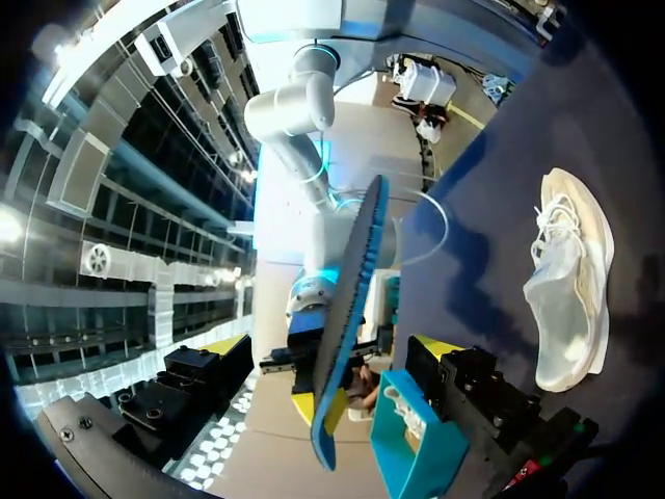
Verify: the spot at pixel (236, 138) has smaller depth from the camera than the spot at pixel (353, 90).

no

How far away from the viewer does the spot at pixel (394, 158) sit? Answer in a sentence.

I'd say 2.30 metres.

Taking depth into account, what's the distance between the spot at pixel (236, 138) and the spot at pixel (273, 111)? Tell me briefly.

About 6.59 metres, straight-line.

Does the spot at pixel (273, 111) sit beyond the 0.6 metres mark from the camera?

no

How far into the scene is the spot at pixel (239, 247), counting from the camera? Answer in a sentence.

I'd say 7.03 metres.

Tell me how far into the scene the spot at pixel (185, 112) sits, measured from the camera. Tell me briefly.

Estimated at 3.69 metres.

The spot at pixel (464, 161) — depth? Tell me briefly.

Somewhere near 0.48 metres.

